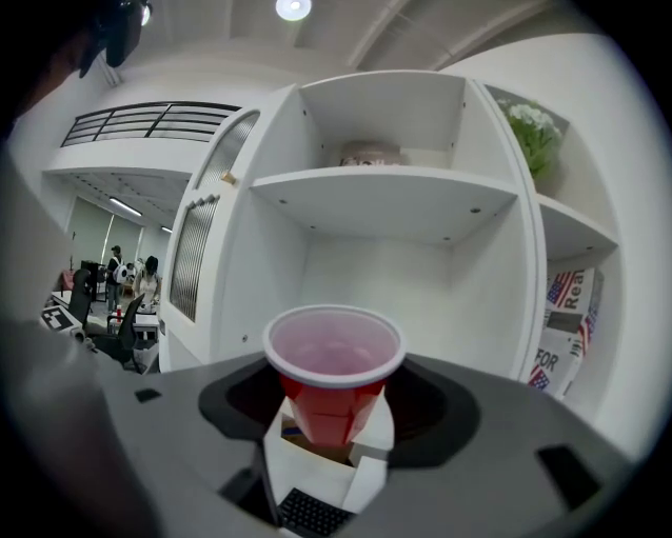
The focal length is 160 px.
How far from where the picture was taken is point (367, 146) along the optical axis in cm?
39.5

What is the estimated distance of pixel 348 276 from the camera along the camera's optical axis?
0.41m

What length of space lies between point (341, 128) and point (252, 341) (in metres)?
0.61

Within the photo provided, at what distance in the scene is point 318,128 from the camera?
0.40 metres

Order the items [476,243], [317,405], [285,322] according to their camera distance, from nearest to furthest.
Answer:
[317,405] → [285,322] → [476,243]

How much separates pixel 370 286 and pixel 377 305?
51 mm

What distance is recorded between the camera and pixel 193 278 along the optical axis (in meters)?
0.26

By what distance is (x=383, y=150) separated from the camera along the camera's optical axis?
1.253 feet

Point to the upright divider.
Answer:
(531, 275)

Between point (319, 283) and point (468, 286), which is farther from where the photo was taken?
point (319, 283)

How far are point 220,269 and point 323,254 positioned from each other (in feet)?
0.90

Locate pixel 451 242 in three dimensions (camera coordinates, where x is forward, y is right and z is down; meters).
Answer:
(0.310, 0.260, -0.060)

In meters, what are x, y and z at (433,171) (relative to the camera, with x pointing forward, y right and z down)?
(0.148, 0.111, -0.112)

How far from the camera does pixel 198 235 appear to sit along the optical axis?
267mm

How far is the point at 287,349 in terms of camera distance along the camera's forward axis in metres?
0.08

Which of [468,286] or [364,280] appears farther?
[364,280]

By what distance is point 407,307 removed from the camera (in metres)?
0.36

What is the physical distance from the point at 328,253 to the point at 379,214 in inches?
8.09
